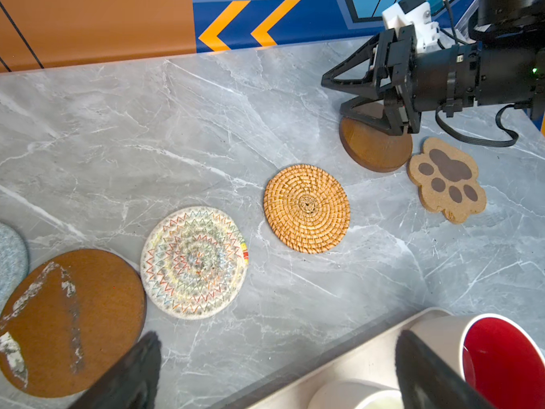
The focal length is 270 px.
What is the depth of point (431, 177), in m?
0.380
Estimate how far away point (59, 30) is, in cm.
33.3
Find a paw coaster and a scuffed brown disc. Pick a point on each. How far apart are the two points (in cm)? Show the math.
Paw coaster: pixel (443, 170), depth ≈ 39.2 cm
Scuffed brown disc: pixel (70, 322), depth ≈ 23.0 cm
Offset in the image plane ≈ 43.5 cm
Depth offset = 39.2 - 23.0 = 16.2 cm
Distance = sqrt(offset in the image plane^2 + depth offset^2) = sqrt(43.5^2 + 16.2^2) = 46.4 cm
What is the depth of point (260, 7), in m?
0.404
